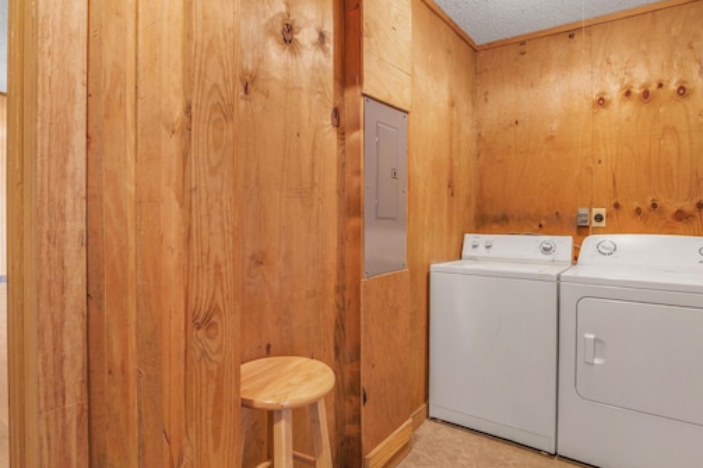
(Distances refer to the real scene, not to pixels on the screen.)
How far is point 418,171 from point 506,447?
141cm

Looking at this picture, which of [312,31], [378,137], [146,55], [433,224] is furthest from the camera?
[433,224]

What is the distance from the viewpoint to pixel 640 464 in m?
1.69

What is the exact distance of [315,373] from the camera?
3.68 feet

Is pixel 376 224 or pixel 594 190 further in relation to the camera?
pixel 594 190

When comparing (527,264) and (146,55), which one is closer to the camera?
(146,55)

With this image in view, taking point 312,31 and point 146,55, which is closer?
point 146,55

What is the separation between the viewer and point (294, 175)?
4.34 feet

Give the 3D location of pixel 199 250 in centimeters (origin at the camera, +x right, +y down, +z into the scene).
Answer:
(-33, 4, 83)

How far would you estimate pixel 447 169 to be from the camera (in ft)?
7.80

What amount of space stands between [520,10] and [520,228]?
4.27ft

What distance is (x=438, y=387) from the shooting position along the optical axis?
219 centimetres

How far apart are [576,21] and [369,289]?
83.8 inches

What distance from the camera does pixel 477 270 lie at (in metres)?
2.06

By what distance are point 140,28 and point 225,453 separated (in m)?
0.97

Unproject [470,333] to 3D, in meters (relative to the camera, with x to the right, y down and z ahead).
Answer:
(0.61, 0.51, 2.07)

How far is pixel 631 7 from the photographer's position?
2234 mm

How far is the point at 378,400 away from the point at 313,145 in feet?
3.49

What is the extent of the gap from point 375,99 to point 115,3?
97 centimetres

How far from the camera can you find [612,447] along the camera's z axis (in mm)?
1742

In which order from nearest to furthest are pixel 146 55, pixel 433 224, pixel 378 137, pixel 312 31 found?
1. pixel 146 55
2. pixel 312 31
3. pixel 378 137
4. pixel 433 224

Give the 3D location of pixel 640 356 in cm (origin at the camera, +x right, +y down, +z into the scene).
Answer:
(118, 50, 168)

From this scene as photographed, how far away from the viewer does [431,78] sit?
2.20 metres
